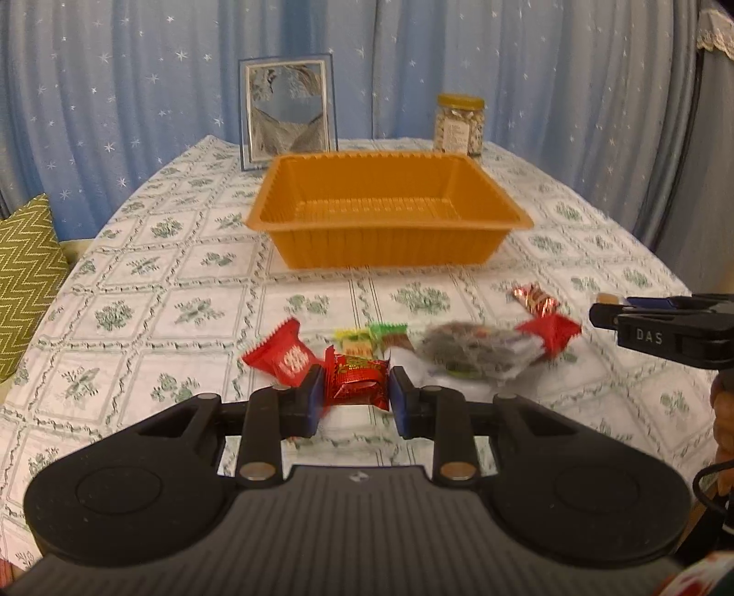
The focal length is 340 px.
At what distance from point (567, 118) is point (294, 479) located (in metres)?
1.15

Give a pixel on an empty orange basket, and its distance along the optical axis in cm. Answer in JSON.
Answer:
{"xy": [390, 229], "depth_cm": 30.2}

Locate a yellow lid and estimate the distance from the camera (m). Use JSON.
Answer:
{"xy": [461, 101], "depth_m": 0.554}

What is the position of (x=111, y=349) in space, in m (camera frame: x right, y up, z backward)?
(-0.219, -0.053, -0.245)

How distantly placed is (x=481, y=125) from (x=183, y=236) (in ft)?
1.84

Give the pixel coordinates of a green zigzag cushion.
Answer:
[24, 274]

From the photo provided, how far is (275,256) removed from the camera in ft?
1.19

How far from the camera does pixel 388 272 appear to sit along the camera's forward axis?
0.34m

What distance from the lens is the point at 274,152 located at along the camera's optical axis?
0.56m

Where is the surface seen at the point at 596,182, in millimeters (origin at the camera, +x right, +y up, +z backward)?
(933, 423, -1055)

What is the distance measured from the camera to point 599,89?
0.77 metres

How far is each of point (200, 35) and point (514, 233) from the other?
830 mm

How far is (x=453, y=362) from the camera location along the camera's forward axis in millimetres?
211

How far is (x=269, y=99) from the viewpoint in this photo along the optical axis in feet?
1.74

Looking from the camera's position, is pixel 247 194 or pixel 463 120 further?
pixel 463 120

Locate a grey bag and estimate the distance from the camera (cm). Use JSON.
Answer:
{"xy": [471, 353], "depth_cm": 20.5}

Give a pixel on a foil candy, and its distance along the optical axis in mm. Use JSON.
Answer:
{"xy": [535, 298], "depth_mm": 290}

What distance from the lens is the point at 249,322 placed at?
0.925 ft

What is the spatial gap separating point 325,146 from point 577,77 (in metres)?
0.82

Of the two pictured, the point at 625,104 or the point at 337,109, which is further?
the point at 625,104

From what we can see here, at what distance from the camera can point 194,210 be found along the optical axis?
44.7 centimetres

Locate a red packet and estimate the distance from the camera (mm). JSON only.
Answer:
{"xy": [287, 357], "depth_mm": 217}

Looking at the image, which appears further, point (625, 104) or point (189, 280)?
point (625, 104)
